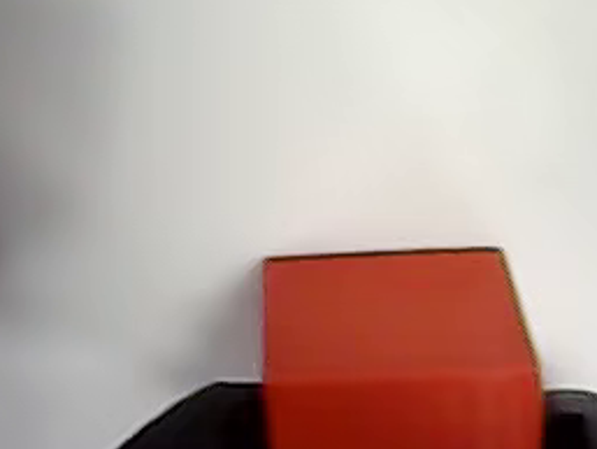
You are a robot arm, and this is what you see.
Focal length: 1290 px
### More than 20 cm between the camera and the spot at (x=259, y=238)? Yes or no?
No.

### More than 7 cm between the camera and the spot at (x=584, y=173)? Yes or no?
Yes.

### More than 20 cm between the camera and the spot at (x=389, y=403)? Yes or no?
No.

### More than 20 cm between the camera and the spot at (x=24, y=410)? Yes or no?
No.

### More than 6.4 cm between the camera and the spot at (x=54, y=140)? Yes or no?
Yes.

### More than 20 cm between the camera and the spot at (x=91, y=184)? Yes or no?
No.

